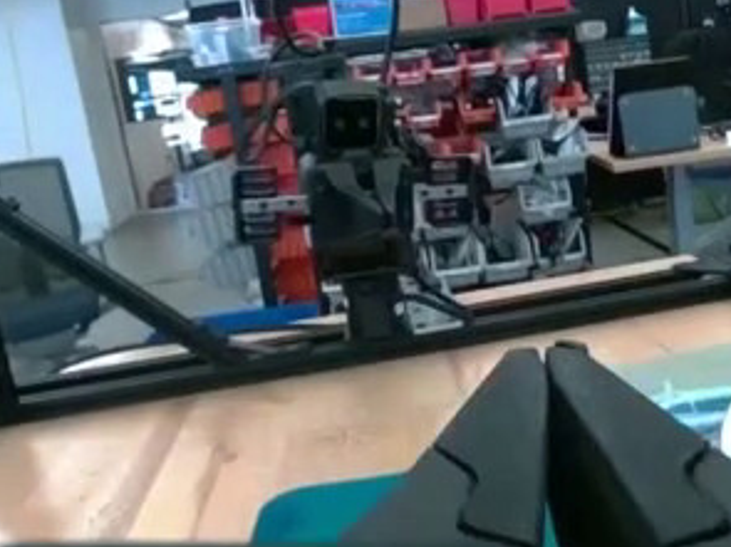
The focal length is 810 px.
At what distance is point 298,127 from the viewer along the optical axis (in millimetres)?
660

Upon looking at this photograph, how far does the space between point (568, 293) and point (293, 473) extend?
37.3 cm

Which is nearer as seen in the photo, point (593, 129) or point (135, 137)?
point (593, 129)

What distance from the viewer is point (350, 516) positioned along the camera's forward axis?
422mm

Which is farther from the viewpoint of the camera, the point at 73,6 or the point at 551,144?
the point at 73,6

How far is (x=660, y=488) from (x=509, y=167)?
7.608 ft

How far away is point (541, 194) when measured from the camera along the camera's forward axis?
2375 mm

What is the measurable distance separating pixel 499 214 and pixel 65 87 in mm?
3610

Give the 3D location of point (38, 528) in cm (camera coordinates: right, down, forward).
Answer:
(-21.9, 17.2, 57.6)

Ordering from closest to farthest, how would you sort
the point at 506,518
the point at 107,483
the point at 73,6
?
the point at 506,518 < the point at 107,483 < the point at 73,6

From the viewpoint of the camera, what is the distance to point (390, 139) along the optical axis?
63.9 centimetres

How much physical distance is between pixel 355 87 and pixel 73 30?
5.06 metres

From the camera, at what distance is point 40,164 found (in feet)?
11.53

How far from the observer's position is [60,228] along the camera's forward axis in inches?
135.90

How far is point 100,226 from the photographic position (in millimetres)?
5241

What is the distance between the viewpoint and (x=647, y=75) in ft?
7.40

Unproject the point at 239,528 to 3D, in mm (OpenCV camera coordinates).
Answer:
(-78, 161, 525)

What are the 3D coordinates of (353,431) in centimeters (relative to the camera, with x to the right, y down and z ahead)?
(-0.8, 12.3, 63.6)

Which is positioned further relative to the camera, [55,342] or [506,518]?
[55,342]

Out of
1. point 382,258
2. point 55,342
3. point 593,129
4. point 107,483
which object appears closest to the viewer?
point 107,483

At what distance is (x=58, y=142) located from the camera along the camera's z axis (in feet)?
16.97

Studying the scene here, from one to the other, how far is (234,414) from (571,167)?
5.866 ft

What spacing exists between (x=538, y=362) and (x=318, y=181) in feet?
1.73
